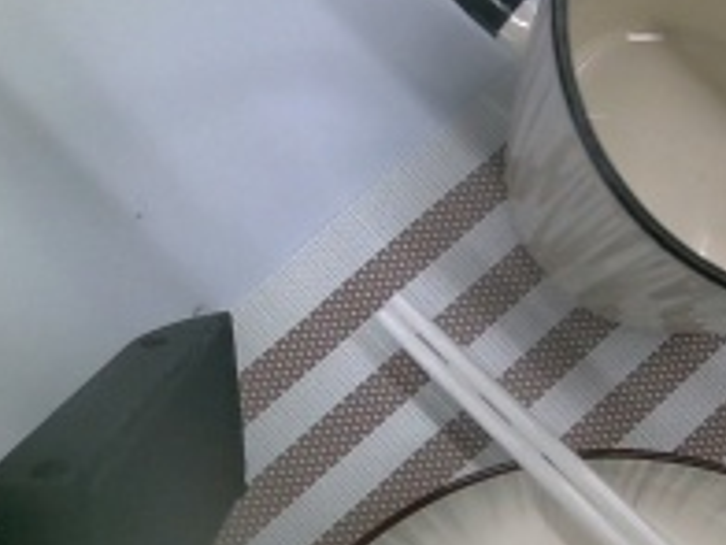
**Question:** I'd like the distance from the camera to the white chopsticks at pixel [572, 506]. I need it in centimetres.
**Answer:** It's about 16.9 centimetres away.

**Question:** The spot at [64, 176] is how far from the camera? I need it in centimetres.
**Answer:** About 22.6 centimetres from the camera.

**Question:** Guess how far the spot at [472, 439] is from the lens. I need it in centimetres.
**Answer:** About 20.7 centimetres from the camera.

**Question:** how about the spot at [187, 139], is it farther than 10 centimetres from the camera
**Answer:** Yes

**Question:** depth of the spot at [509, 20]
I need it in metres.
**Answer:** The depth is 0.195 metres.

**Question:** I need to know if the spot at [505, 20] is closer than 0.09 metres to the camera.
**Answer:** No

